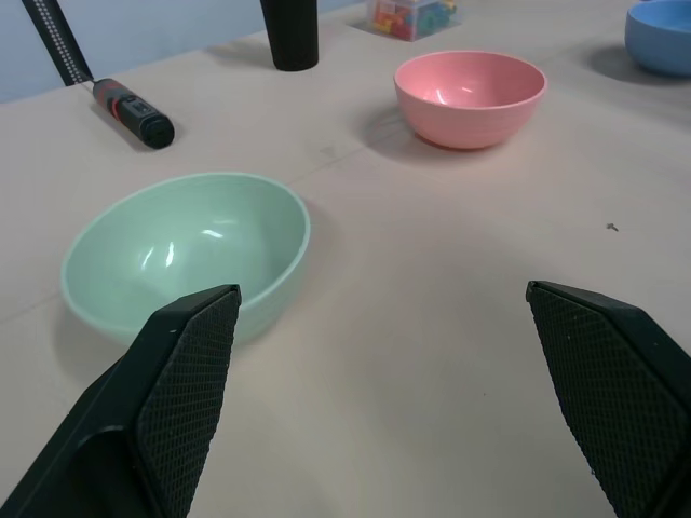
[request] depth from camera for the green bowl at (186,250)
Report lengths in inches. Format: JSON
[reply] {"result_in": 11.6}
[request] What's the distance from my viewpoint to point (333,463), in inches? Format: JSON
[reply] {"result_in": 7.8}
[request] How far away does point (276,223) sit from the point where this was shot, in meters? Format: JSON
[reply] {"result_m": 0.282}
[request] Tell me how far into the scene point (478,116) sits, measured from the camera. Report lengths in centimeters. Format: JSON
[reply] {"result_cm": 34.3}
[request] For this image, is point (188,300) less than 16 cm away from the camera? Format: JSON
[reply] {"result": true}
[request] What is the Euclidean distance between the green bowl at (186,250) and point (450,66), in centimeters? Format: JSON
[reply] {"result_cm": 32.5}
